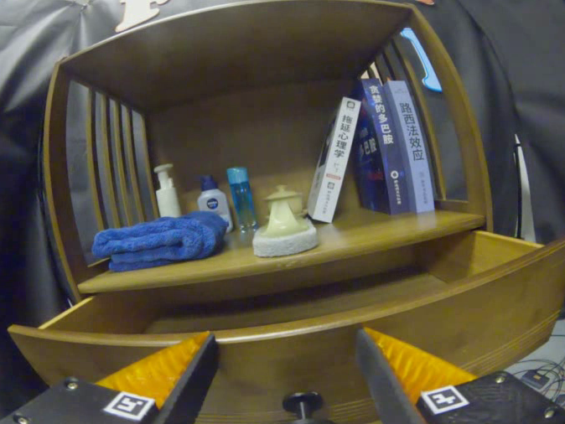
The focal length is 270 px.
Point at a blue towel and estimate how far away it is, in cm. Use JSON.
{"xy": [167, 240], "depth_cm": 31.9}
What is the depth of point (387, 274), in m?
0.446
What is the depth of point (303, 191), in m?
0.608
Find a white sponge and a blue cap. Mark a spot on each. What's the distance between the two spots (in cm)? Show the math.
White sponge: at (282, 245), depth ≈ 28.2 cm
Blue cap: at (237, 172), depth ≈ 51.2 cm
Difference across the image ≈ 17.4 cm
Depth difference = 51.2 − 28.2 = 23.0 cm
Total distance = √(difference across the image² + depth difference²) = √(17.4² + 23.0²) = 28.8 cm
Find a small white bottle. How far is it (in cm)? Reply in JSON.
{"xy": [211, 199], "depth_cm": 53.7}
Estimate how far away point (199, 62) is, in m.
0.386
